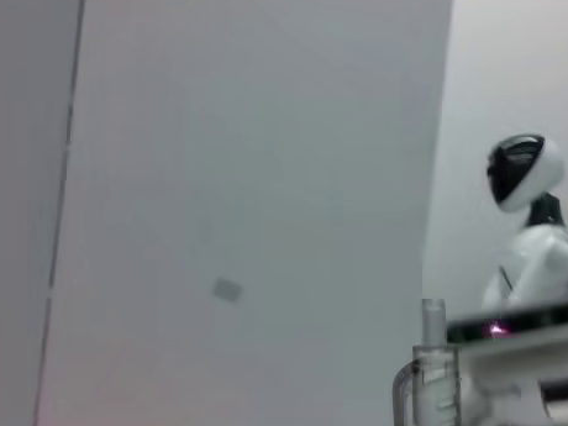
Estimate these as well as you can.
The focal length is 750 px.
Input: Range to the surface at (353, 293) (inches)? Just the number.
Output: 31
Input: Less than 40 inches between the lens and the surface at (567, 40)?
Output: No.
Input: Between the surface at (189, 14) and the surface at (531, 285), which is further from where the shot was taken?
Output: surface at (531, 285)
Input: What's the z-distance of the surface at (231, 80) from the camera (inches)? Just the number.
Output: 32
Input: Depth estimate for the surface at (126, 94), please. Give it in inches. Just the number.
Output: 32
